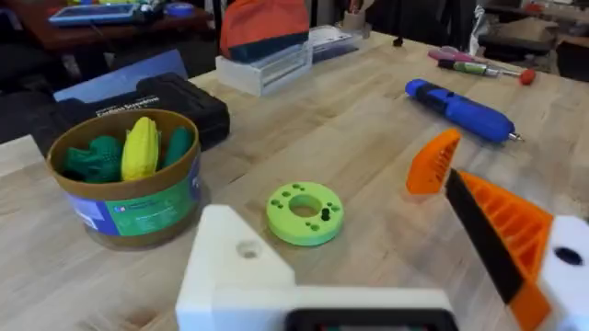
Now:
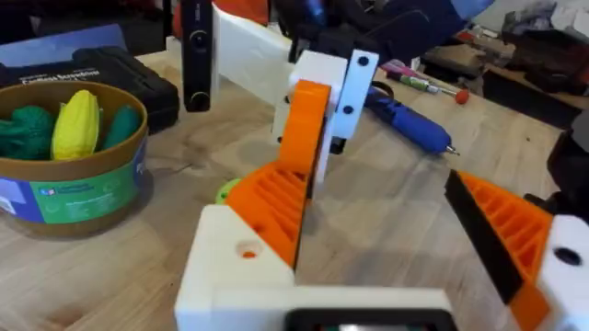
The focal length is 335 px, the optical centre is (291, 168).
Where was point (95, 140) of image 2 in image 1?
[155, 160]
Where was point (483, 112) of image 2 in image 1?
[554, 91]
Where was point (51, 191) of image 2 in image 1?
[122, 208]
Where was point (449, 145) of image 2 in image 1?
[512, 132]
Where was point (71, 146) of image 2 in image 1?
[136, 167]
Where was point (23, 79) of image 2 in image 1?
[98, 112]
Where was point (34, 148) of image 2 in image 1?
[108, 172]
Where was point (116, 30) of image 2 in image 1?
[176, 55]
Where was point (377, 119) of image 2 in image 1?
[428, 113]
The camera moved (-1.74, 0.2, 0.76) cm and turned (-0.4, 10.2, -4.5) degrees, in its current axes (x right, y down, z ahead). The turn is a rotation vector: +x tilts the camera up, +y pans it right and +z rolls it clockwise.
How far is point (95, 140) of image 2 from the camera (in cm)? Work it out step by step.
Match in image 1: (155, 160)
Lens distortion: small
Without the rotation = (155, 160) rotated by (0.4, -10.2, 4.5) degrees = (81, 143)
Shift in x = 81 - 95 = -14 px
Pixels from centre = 81 - 291 = -210 px
Depth = (focal length · move right - pixels from centre · move ahead) / shift = (335 · (-1.74) - (-210) · 0.76) / (-14) = (-582.9 - (-159.6)) / (-14) = -423.3 / (-14) = 30.2 cm
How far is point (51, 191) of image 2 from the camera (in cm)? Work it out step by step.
Match in image 1: (122, 208)
Lens distortion: small
Without the rotation = (122, 208) rotated by (0.4, -10.2, 4.5) degrees = (36, 193)
Shift in x = 36 - 51 = -15 px
Pixels from centre = 36 - 291 = -255 px
Depth = (focal length · move right - pixels from centre · move ahead) / shift = (335 · (-1.74) - (-255) · 0.76) / (-15) = (-582.9 - (-193.8)) / (-15) = -389.1 / (-15) = 25.9 cm
